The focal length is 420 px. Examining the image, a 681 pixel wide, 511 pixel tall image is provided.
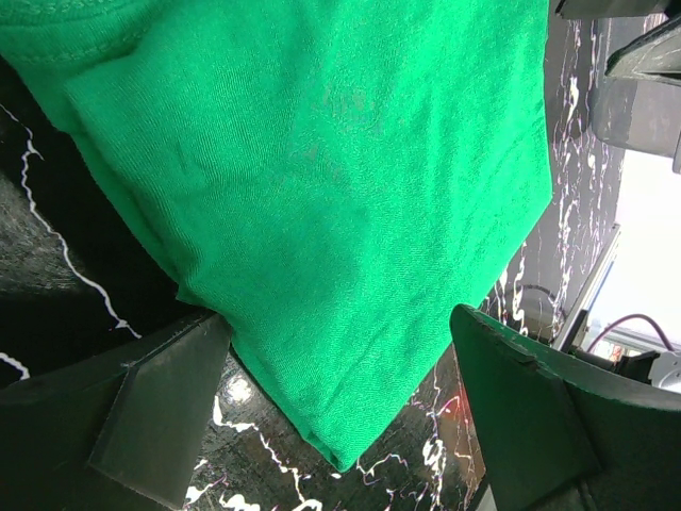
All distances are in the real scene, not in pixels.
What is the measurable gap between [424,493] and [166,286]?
32.0 centimetres

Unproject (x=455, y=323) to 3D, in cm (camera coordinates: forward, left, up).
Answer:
(14.4, -3.9, -2.2)

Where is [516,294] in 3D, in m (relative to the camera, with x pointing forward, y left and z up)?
(0.404, -0.171, -0.034)

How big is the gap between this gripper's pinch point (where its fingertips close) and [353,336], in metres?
0.026

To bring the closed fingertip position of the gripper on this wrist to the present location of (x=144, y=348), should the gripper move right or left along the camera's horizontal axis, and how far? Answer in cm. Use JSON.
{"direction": "left", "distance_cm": 4.4}

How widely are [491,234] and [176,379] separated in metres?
0.186

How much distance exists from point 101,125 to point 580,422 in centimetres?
11.6

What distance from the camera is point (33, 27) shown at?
0.293 feet

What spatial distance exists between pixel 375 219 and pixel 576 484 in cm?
11.5

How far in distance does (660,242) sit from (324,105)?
0.849 m

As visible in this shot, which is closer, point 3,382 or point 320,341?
point 3,382

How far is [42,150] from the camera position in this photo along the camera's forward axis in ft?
0.332

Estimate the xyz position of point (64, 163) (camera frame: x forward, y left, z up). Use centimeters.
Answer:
(10.5, 7.1, 2.5)

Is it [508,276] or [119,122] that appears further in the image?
[508,276]

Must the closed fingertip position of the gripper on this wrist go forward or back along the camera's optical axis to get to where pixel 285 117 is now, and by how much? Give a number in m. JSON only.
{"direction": "back", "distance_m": 0.021}

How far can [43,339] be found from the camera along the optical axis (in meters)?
0.111

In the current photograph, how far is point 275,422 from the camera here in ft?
0.621

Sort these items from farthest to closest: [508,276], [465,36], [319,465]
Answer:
[508,276], [319,465], [465,36]

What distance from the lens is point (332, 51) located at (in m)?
0.134

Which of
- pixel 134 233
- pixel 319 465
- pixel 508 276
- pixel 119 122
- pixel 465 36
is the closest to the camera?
pixel 119 122

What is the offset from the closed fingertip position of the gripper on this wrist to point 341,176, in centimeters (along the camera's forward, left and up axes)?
(0.2, -0.2, 5.0)

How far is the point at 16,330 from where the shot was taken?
10.6 centimetres

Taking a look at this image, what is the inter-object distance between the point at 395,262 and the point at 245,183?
82mm

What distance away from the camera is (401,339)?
194 millimetres

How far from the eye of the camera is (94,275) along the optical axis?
11.7 cm

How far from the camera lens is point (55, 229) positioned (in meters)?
0.107

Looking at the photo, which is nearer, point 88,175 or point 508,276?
point 88,175
